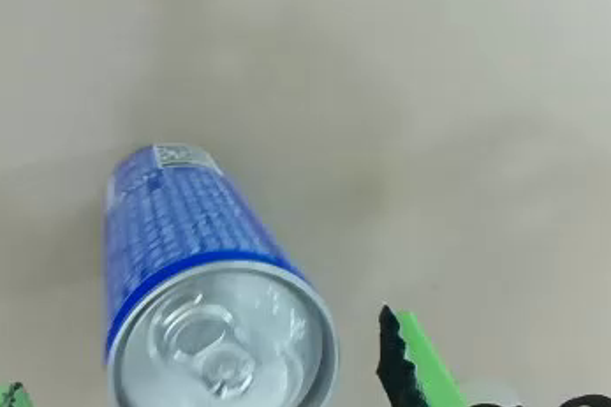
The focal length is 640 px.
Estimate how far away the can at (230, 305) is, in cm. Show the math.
Actual size ≈ 4.8 cm
Edge pixels: (108, 308), (323, 303)
Size in pixels = sqrt((323 - 108)^2 + (308 - 303)^2) = 215 px
Depth = focal length * actual size / size in pixels = 640 * 4.8 / 215 = 14.3 cm
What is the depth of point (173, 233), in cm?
15.2
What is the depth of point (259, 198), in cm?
27.0
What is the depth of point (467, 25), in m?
0.27
